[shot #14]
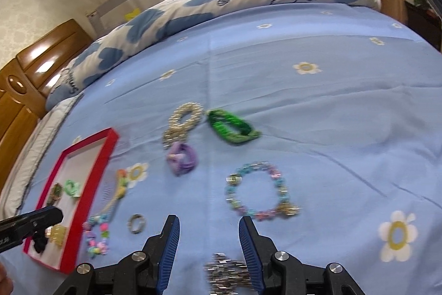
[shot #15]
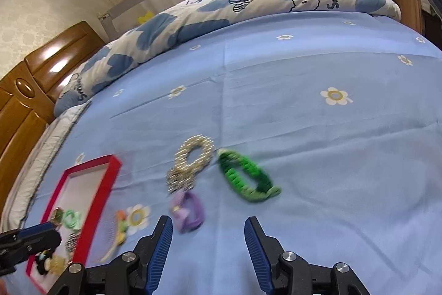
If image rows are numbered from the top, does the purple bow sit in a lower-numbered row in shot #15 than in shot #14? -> no
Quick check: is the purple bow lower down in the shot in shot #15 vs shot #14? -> yes
